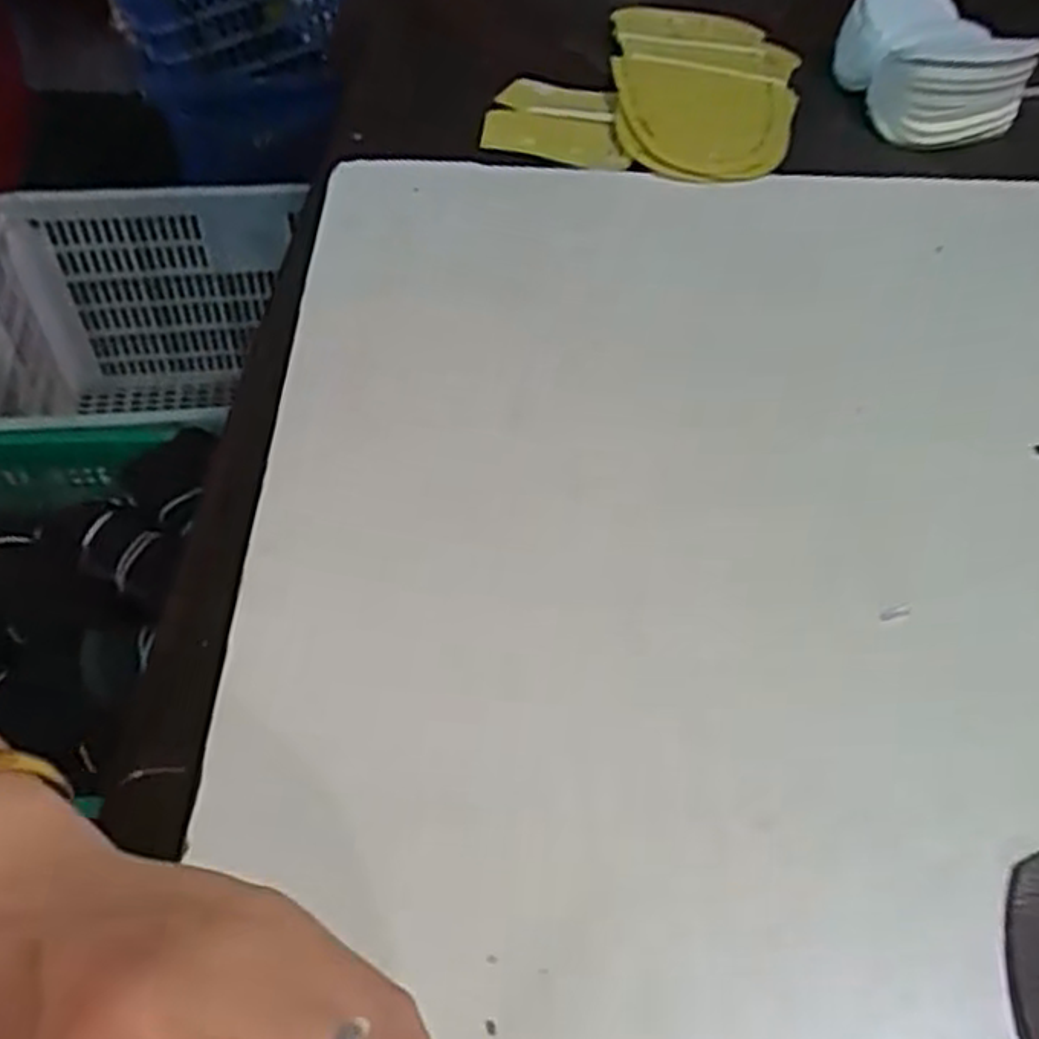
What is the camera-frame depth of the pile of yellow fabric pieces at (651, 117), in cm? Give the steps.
Edge pixels: (489, 105), (792, 141)
Real size across the view ≈ 17.2 cm
Size in pixels = √((792 − 489)² + (141 − 105)²) = 305 px
Focal length ≈ 980 px
Distance = focal length × real size / size in pixels = 980 × 17.2 / 305 = 55.3 cm
